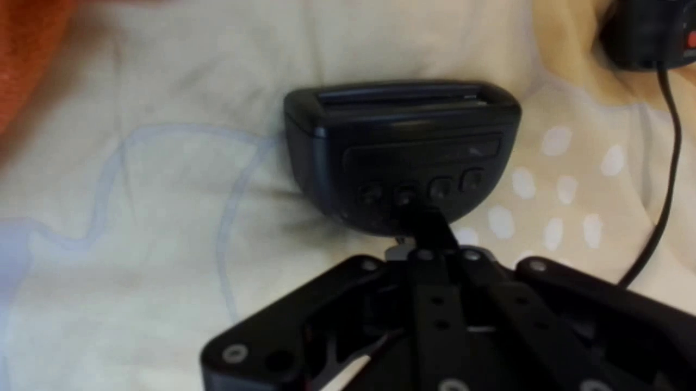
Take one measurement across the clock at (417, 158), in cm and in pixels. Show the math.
True size ~ 8.8 cm
Edges: (290, 161), (509, 156)
Size in pixels = sqrt((509 - 290)**2 + (161 - 156)**2) = 219 px
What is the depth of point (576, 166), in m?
0.21
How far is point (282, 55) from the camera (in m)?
0.16
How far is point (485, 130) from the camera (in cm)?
15.2
